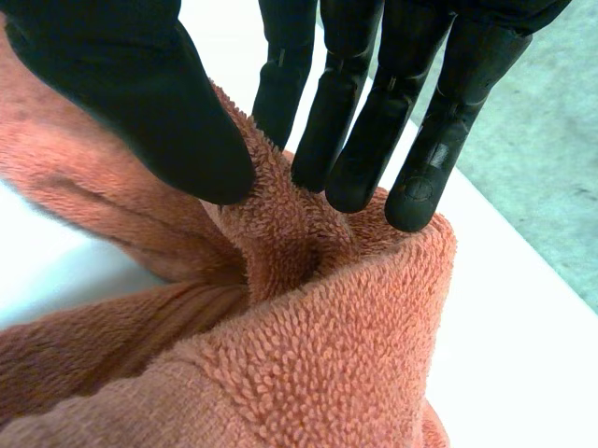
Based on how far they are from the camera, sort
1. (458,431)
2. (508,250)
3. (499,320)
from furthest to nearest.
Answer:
(508,250)
(499,320)
(458,431)

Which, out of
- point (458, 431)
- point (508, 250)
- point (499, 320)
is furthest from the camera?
point (508, 250)

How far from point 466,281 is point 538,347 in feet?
0.314

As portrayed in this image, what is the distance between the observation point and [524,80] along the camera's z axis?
545 mm

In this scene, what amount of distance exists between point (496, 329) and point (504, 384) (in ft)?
0.184

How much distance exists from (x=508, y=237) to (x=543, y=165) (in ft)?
0.414

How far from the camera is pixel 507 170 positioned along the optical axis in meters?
0.589

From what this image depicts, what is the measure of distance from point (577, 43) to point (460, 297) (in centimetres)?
42.6

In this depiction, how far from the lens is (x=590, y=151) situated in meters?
0.526

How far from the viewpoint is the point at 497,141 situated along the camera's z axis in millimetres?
586

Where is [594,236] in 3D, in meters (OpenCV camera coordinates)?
(0.452, 0.024, 0.550)

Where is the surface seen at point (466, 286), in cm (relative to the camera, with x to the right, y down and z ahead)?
(16.8, 6.4, 36.1)

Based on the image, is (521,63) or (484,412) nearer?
(484,412)

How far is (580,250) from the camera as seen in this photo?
22.24 inches

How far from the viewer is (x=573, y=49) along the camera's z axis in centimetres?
50.6

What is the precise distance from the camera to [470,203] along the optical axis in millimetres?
556

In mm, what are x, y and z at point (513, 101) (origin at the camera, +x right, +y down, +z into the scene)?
(334, -184, 560)

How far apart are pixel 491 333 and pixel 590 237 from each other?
0.362 m

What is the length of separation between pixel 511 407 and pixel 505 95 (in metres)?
0.469

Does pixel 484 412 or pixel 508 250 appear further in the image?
pixel 508 250

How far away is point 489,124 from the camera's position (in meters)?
0.586

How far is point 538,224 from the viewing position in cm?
58.6

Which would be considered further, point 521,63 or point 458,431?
point 521,63
